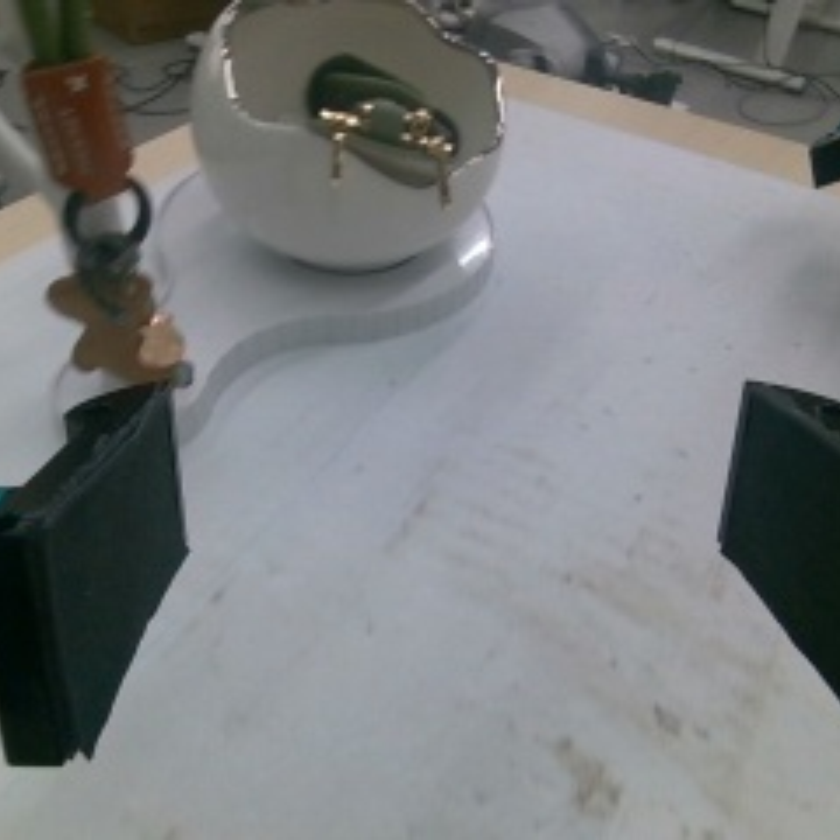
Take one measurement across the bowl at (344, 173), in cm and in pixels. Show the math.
Real span: about 13.2 cm
Opposite edges: (194, 134), (502, 134)
Apparent span = 502 - 194 = 308 px
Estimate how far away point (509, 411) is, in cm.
31.1
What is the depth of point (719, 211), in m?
0.463
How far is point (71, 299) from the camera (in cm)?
24.0
